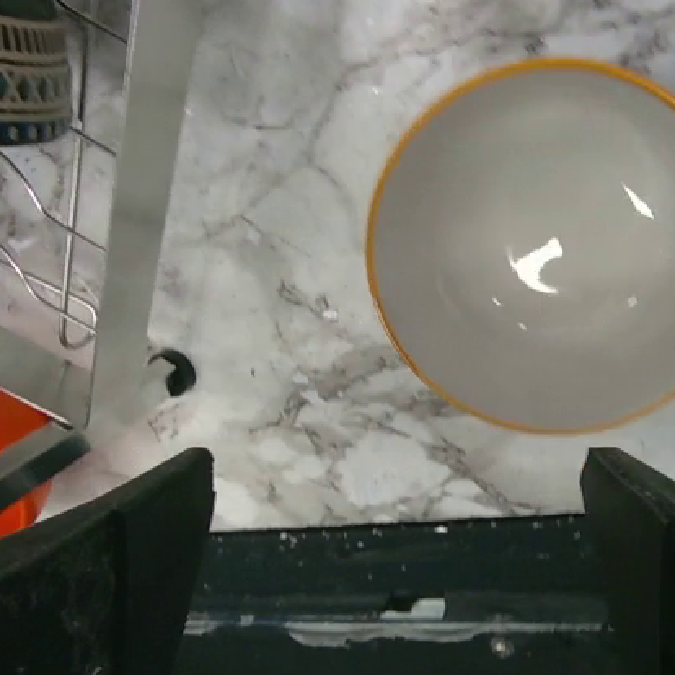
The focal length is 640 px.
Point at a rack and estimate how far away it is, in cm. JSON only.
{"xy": [93, 383], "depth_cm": 25.4}
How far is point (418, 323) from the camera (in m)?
0.22
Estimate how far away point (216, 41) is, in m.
0.24
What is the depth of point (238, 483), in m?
0.34
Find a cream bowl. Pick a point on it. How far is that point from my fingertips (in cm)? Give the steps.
Where the fingertips would meet: pixel (399, 458), depth ≈ 14.9 cm
Cream bowl: pixel (558, 242), depth ≈ 23.4 cm
Forward = object depth - fingertip depth = 23.4 - 14.9 = 8.5 cm
Right of the fingertips ≈ 5.4 cm
Down from the fingertips ≈ -6.8 cm
Total distance = √(forward² + right² + down²) = √(8.5² + 5.4² + (-6.8)²) = 12.2 cm
